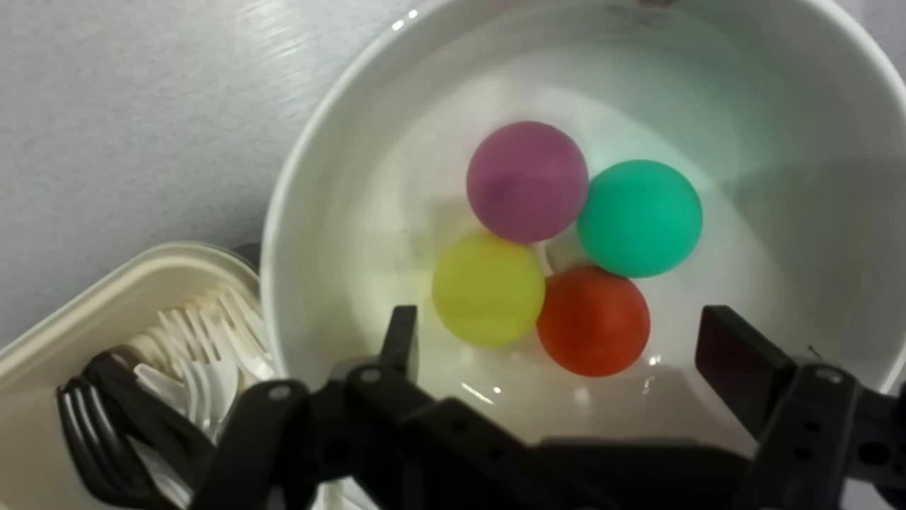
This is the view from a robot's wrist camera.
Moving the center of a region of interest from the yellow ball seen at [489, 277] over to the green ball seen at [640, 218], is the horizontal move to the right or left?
right
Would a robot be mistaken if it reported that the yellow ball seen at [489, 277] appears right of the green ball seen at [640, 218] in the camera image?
yes
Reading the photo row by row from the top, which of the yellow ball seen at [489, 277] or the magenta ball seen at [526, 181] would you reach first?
the magenta ball
